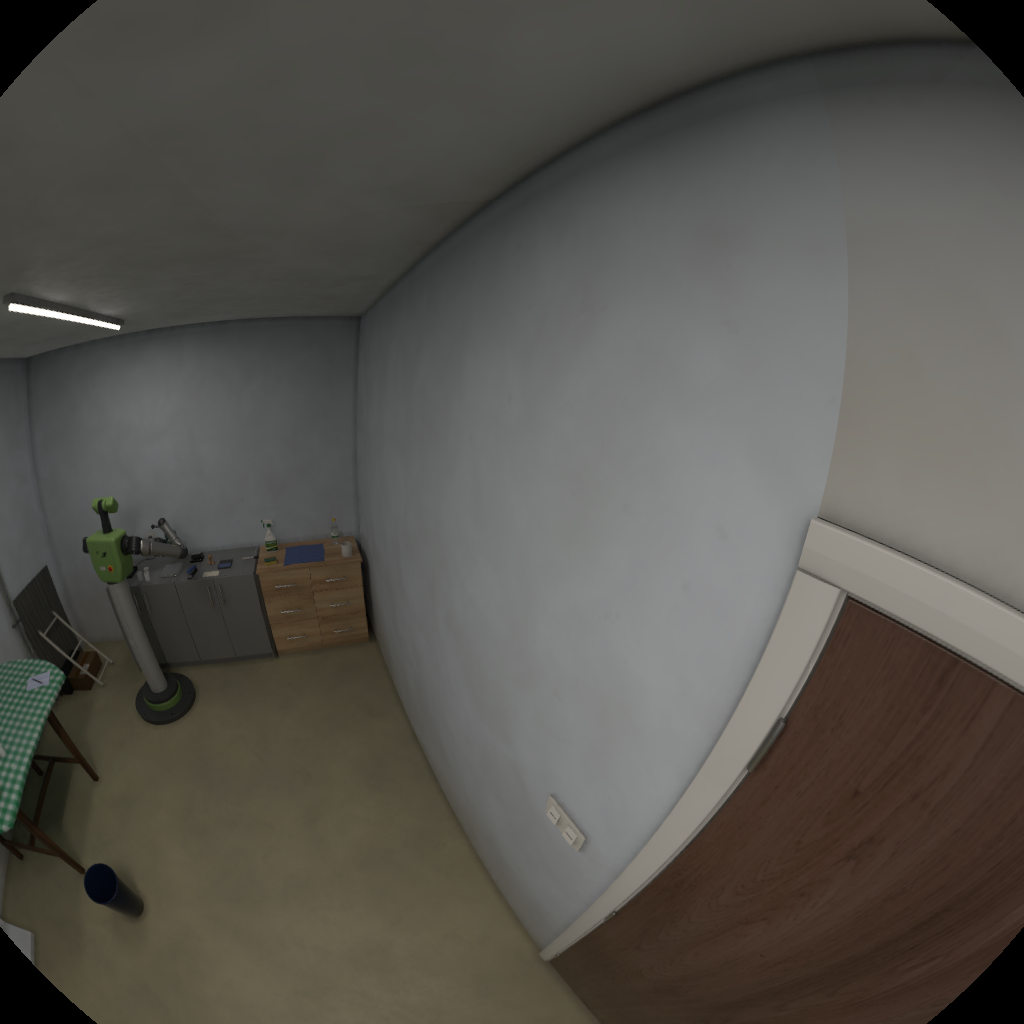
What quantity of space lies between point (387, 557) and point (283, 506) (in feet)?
4.409

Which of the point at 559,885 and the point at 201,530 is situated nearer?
the point at 559,885

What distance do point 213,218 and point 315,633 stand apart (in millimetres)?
2893

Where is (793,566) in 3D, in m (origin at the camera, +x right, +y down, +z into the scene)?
(0.282, 0.055, 0.326)

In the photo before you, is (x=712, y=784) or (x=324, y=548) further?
(x=324, y=548)

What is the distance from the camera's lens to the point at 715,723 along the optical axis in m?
0.410

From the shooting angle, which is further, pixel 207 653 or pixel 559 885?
pixel 207 653

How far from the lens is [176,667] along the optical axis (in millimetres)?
2242

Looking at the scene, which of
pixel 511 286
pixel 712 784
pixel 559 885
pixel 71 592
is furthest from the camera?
pixel 71 592

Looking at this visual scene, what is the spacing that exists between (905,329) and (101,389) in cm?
384.0

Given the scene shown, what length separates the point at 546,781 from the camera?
2.642 feet

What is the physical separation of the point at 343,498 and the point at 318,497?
212mm

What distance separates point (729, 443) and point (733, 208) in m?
0.280

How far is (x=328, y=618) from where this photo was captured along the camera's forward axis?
9.268 feet

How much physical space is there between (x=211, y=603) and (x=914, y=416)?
330.8 centimetres

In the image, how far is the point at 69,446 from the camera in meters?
1.673

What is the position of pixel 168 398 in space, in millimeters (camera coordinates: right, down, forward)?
(-2553, -844, 2087)

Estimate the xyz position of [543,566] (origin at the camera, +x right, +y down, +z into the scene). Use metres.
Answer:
(0.059, 0.103, 0.742)

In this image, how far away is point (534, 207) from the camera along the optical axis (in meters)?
0.629

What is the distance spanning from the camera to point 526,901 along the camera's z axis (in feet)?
3.366

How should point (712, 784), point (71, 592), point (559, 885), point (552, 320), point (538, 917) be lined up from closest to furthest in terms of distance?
1. point (712, 784)
2. point (552, 320)
3. point (559, 885)
4. point (538, 917)
5. point (71, 592)

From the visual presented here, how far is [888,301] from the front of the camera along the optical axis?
0.648 ft

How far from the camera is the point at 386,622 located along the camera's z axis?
8.247 ft
